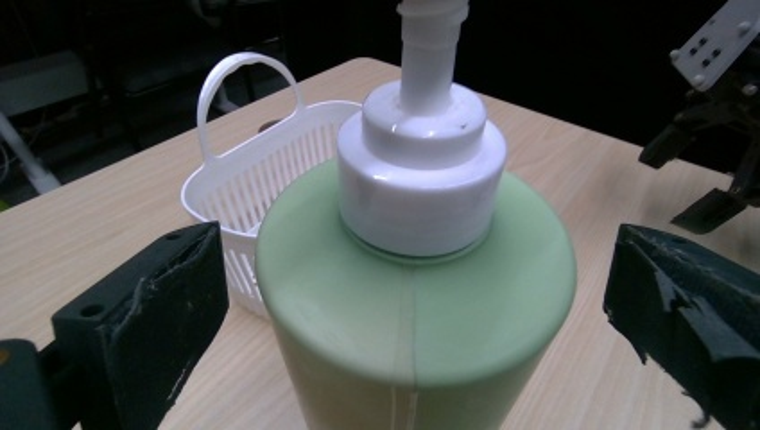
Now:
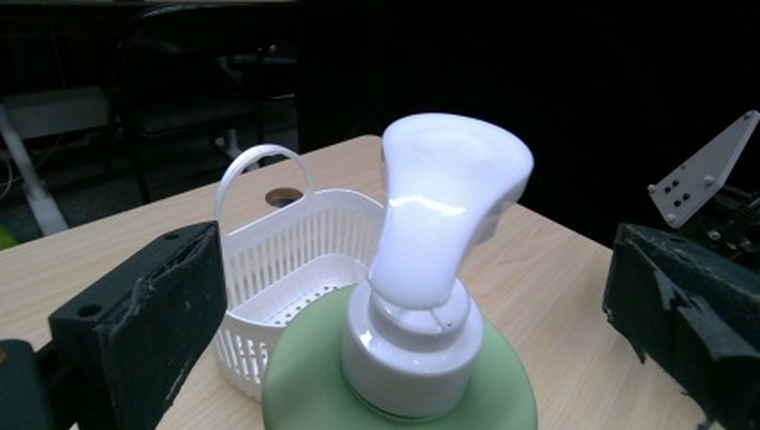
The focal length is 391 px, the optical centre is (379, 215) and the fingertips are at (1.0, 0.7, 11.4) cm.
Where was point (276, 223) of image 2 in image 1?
[270, 142]
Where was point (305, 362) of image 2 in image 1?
[304, 230]
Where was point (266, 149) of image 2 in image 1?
[243, 58]
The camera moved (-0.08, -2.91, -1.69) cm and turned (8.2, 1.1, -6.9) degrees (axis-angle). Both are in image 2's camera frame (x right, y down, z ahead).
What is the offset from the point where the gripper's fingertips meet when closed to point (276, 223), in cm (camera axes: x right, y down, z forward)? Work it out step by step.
Same point in image 1: (270, 142)
Lens distortion: small
Without the rotation = (270, 142) rotated by (-8.2, -1.1, 6.9) degrees = (270, 186)
Shift in y = 186 − 223 = -37 px
Pixels from centre = 186 − 215 = -29 px
Depth = (focal length × move down − pixels from centre × move ahead) / shift = (391 × (-2.91) − (-29) × (-1.69)) / (-37) = (-1137.81 − 49.01) / (-37) = -1186.82 / (-37) = 32.1 cm
Right of the camera = (x − centre x) × depth / focal length = (276 − 379) × 32.1 / 391 = -8.5 cm
Down from the camera = (y − centre y) × depth / focal length = (223 − 215) × 32.1 / 391 = 0.7 cm
From the fingertips = (right, down, depth) − fingertips = (-8.5, 0.7, 32.1) − (1.0, 0.7, 11.4) = (-9.5, 0.0, 20.7) cm
Is that point where the fingertips would close? no
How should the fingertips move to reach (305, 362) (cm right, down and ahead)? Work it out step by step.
Same point in image 1: (304, 230)
Lens distortion: small
Without the rotation = (304, 230) rotated by (-8.2, -1.1, 6.9) degrees = (290, 277)
Shift in y = 277 − 362 = -85 px
Pixels from centre = 277 − 215 = 62 px
Depth = (focal length × move down − pixels from centre × move ahead) / shift = (391 × (-2.91) − 62 × (-1.69)) / (-85) = (-1137.81 − (-104.78)) / (-85) = -1033.03 / (-85) = 12.2 cm
Right of the camera = (x − centre x) × depth / focal length = (305 − 379) × 12.2 / 391 = -2.3 cm
Down from the camera = (y − centre y) × depth / focal length = (362 − 215) × 12.2 / 391 = 4.6 cm
From the fingertips = (right, down, depth) − fingertips = (-2.3, 4.6, 12.2) − (1.0, 0.7, 11.4) = (-3.3, 3.9, 0.8) cm
Is that point where the fingertips would close? no
